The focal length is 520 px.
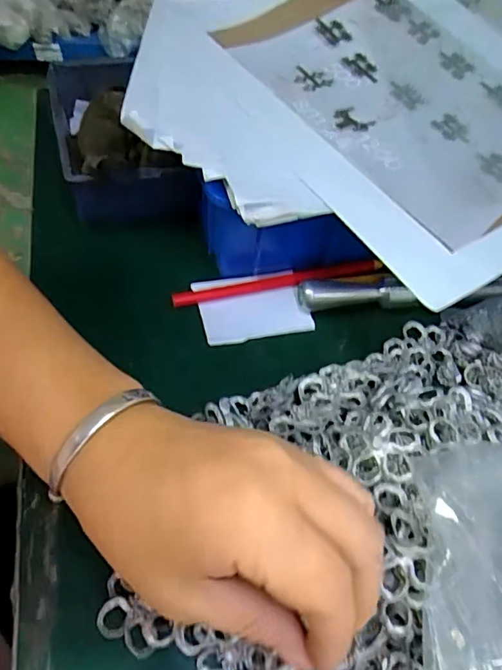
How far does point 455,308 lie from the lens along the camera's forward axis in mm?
359

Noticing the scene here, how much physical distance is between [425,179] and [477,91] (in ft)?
0.30

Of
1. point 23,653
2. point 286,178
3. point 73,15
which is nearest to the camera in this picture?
point 23,653

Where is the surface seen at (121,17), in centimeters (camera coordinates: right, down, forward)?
(-42.8, -104.6, 170.0)

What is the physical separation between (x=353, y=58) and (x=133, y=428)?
0.30 m

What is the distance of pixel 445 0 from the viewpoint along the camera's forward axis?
0.37 metres

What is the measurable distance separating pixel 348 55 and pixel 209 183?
0.16 metres

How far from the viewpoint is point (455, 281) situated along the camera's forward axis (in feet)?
0.86

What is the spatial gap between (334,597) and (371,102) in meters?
0.30

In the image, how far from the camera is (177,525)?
0.527 feet

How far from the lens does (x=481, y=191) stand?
0.981 ft

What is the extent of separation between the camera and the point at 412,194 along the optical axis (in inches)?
11.79

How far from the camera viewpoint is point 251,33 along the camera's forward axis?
39.0cm

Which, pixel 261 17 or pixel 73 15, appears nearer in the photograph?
pixel 261 17

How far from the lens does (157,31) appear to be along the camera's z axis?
340 millimetres

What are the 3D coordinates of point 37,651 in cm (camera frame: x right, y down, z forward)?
(-9.8, 14.5, 23.7)

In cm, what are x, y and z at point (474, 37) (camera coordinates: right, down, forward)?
(15.5, -20.7, 35.8)

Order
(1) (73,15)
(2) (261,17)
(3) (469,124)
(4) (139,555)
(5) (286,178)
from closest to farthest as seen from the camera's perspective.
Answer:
(4) (139,555) < (5) (286,178) < (3) (469,124) < (2) (261,17) < (1) (73,15)

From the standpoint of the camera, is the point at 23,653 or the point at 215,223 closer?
the point at 23,653

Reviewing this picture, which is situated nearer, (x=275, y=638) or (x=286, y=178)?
(x=275, y=638)

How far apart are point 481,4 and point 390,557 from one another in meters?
0.37

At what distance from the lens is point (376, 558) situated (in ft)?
0.57

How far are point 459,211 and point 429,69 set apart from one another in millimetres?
125
